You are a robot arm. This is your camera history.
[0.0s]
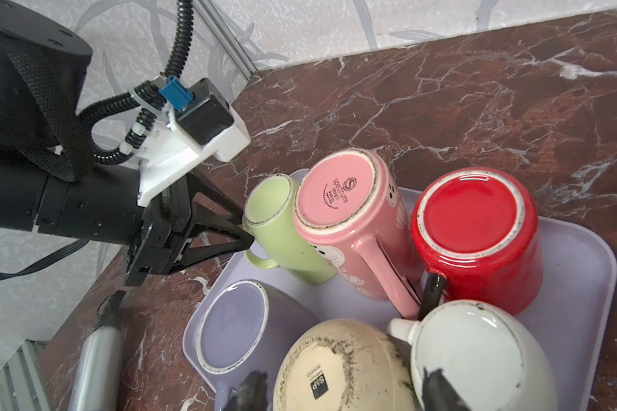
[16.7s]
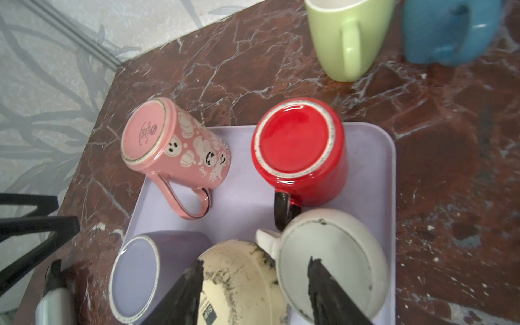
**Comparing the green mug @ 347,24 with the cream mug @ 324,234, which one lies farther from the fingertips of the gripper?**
the green mug

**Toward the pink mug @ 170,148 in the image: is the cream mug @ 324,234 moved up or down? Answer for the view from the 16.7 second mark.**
up

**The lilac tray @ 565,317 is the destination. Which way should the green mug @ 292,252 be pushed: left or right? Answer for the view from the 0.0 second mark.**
right

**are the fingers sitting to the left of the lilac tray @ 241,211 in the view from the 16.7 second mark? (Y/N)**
N

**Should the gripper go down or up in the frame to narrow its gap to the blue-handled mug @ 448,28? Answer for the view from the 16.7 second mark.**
up

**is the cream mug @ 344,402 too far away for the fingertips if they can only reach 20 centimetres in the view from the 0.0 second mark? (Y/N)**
N

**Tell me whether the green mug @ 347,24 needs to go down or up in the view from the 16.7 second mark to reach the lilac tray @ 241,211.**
down

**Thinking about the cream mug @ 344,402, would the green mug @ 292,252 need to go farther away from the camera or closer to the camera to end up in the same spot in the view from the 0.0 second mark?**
closer

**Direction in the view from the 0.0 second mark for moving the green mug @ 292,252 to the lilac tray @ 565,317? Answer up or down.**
down

